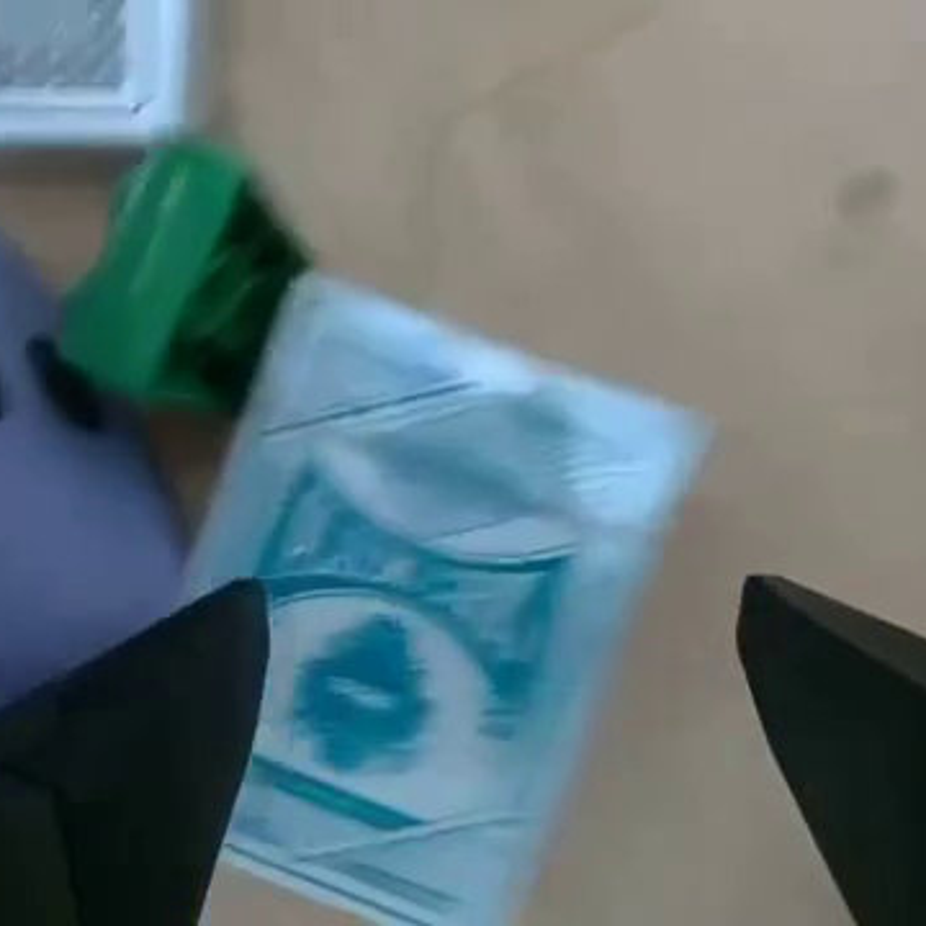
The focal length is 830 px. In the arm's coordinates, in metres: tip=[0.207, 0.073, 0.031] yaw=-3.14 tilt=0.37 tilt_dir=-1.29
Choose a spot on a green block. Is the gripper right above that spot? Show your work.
Green block: pixel (181, 276)
Spot straight below the gripper: (503, 576)
Offset right in the picture ≈ -0.044 m
Offset up in the picture ≈ 0.045 m
Picture right, in the arm's axes = (cos(yaw), sin(yaw)) = (cos(-3.14), sin(-3.14)) = (-1.000, -0.002)
Picture up, in the arm's axes = (-sin(yaw), cos(yaw)) = (0.002, -1.000)
Move = offset right · picture right + offset up · picture up = -0.044 · (-1.000, -0.002) + 0.045 · (0.002, -1.000) = (0.044, -0.045) m
Target = tip + move = (0.207, 0.073) + (0.044, -0.045) = (0.251, 0.028) m
Length of the move = √(0.044² + (-0.045)²) = 0.063 m
Lined up (within 0.02 m)? 0.063 ≥ 0.02, so no
